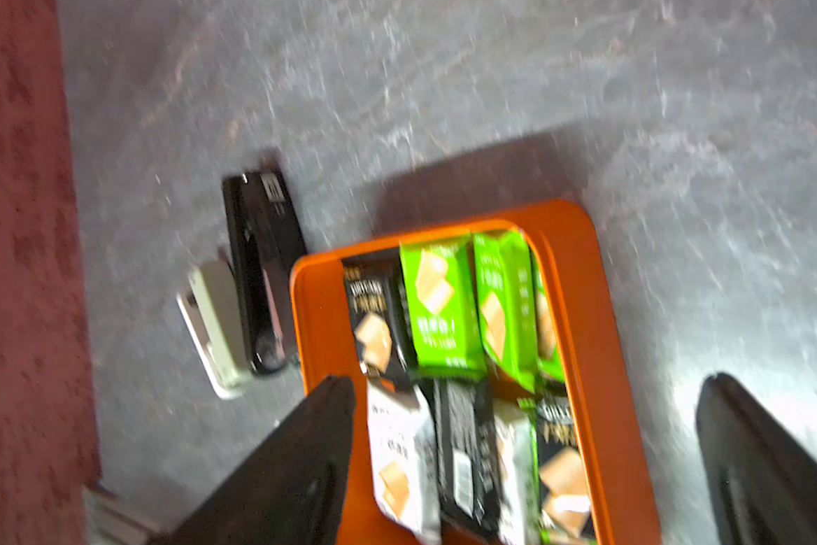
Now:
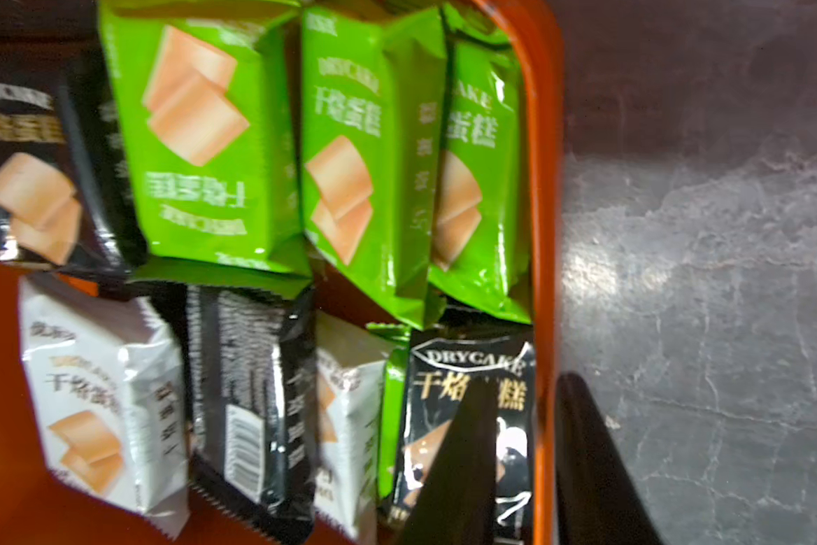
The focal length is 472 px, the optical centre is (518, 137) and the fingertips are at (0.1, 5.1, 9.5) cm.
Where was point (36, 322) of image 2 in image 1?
[373, 405]
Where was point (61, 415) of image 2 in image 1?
[382, 465]
